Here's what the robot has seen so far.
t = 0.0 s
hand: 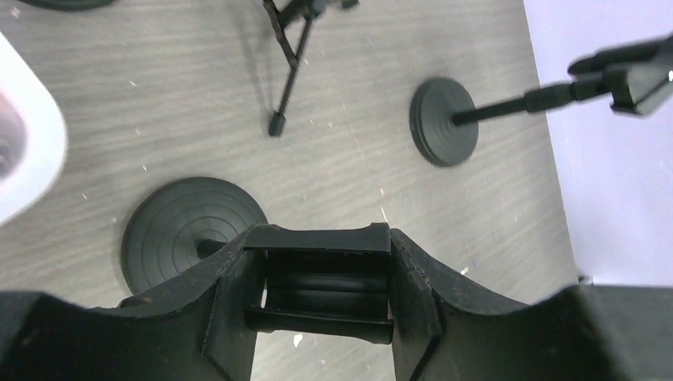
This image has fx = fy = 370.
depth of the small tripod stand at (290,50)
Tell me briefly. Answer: 311 mm, roughly.
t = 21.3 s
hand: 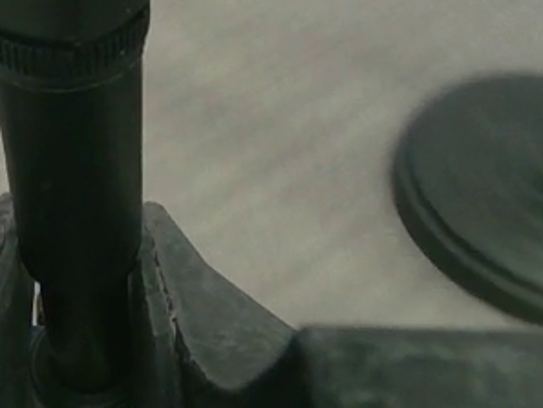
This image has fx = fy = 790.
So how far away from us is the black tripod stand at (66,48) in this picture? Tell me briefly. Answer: Approximately 82 mm.
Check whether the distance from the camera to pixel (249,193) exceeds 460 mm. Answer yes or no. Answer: no
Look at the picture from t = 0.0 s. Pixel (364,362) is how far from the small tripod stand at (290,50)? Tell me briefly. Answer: About 310 mm apart.
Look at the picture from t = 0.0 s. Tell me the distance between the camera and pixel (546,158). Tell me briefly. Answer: Approximately 594 mm.
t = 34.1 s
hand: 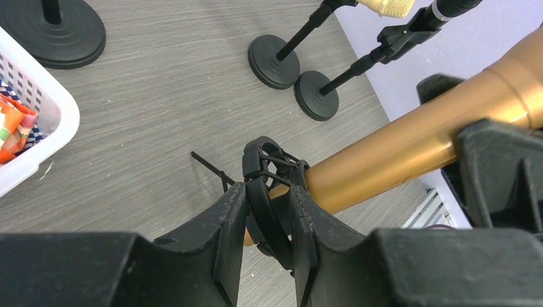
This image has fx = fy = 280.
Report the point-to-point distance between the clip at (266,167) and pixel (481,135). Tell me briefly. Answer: About 103 mm.
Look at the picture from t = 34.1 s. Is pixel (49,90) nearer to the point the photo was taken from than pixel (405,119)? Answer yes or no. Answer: no
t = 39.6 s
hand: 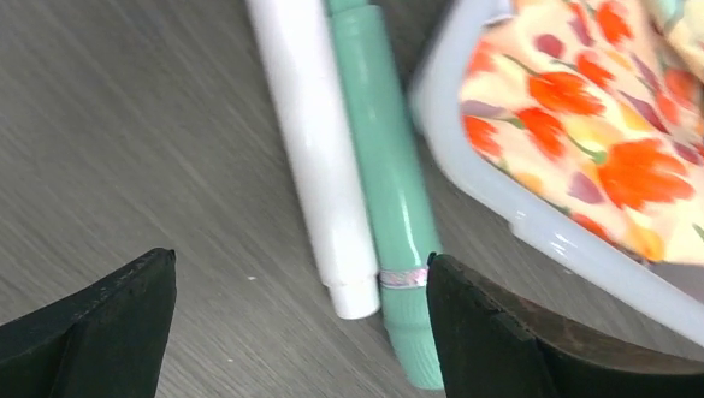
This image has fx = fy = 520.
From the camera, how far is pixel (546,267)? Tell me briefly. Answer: Around 348 mm.
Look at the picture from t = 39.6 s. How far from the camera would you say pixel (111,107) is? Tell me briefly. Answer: Estimated at 238 mm.
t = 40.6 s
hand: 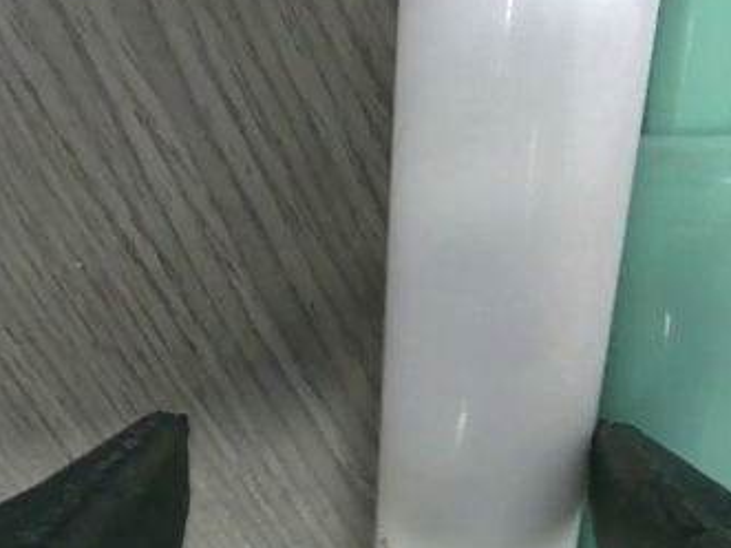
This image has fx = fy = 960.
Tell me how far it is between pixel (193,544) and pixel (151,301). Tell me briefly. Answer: Best guess: 44 mm.
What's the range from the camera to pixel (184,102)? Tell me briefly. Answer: Its depth is about 148 mm.
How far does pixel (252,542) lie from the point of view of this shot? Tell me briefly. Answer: Its depth is about 168 mm.
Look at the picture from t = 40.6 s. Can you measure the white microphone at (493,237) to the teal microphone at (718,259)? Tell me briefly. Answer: Somewhere around 37 mm.
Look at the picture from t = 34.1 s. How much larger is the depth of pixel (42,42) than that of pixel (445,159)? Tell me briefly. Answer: Pixel (42,42) is 193 mm farther back.
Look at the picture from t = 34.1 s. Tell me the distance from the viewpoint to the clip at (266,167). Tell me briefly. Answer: Maybe 159 mm.
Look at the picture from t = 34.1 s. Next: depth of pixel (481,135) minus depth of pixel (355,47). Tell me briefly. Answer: -601 mm.
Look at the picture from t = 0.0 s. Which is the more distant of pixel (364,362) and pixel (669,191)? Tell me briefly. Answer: Pixel (669,191) is the farther one.
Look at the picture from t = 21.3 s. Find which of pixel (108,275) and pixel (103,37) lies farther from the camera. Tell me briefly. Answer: Pixel (108,275).
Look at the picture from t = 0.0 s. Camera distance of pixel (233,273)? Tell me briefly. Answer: I'd say 93 mm.
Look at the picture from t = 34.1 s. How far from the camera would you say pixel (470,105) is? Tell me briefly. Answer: 128 mm.
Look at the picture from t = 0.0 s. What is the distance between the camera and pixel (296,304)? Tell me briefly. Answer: It's roughly 126 mm from the lens.
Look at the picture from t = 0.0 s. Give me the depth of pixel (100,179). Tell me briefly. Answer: About 253 mm.
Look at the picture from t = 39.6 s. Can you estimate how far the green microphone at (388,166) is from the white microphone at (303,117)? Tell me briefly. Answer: The distance is about 49 mm.
